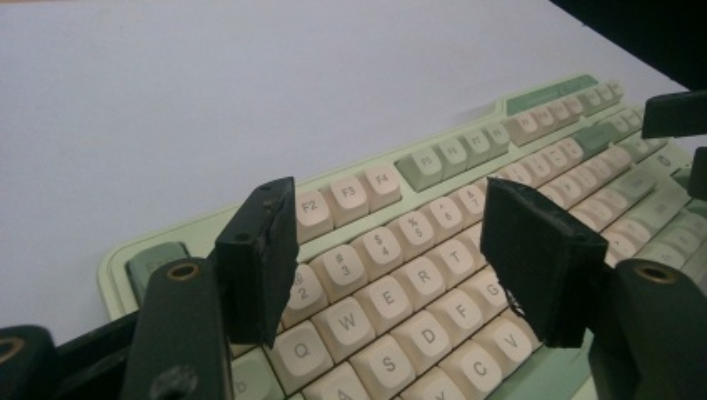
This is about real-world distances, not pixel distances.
**Question:** How far apart, point to point, are point (347, 175) and point (457, 87)?
**Answer:** about 18.6 cm

**Question:** Which is at a greater distance from the camera, point (457, 87) or point (54, 39)?
**Answer:** point (457, 87)

**Question:** Which is the more distant of point (347, 175) and point (516, 269)?
**Answer:** point (347, 175)

**Question:** Point (39, 97) from point (477, 240), distance?
**Answer:** about 24.2 cm

**Question:** distance from camera to point (29, 369)?
**Answer:** about 4.9 cm

**Question:** distance camera point (39, 97)
**Answer:** about 19.6 cm

**Question:** Please tell me the depth of point (477, 240) as seen from the camera.
**Answer:** about 16.3 cm

